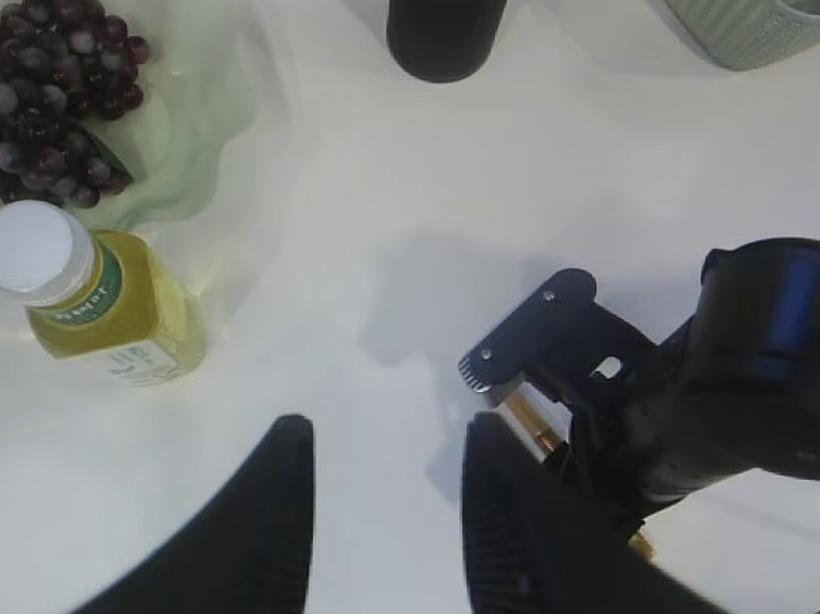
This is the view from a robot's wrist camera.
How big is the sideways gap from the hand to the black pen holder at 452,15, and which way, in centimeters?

right by 4.3 centimeters

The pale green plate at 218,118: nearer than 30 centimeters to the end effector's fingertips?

no

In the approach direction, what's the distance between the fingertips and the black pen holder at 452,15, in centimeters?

around 38.1 centimeters

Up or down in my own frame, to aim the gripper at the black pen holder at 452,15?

up

